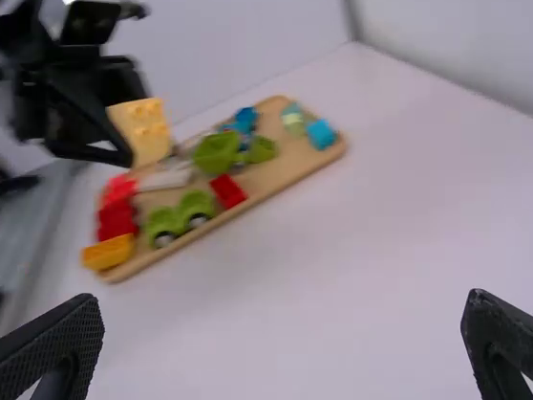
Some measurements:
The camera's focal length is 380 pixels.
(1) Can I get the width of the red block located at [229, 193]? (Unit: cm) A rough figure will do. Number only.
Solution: 3
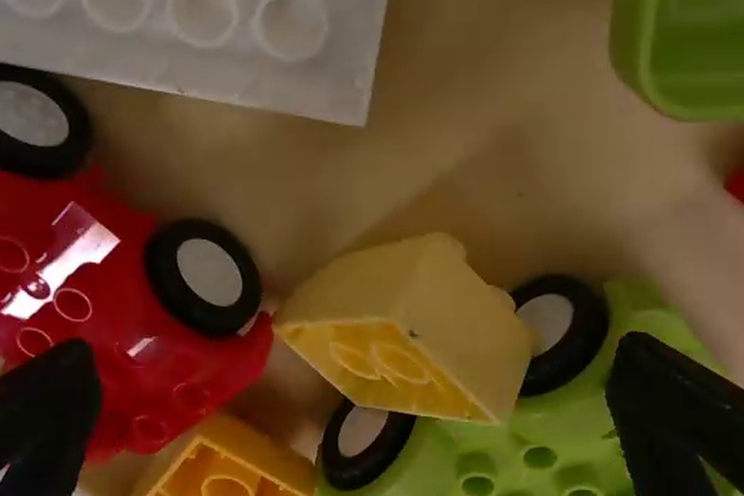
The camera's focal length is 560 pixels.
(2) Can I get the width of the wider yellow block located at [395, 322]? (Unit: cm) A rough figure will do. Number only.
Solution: 5
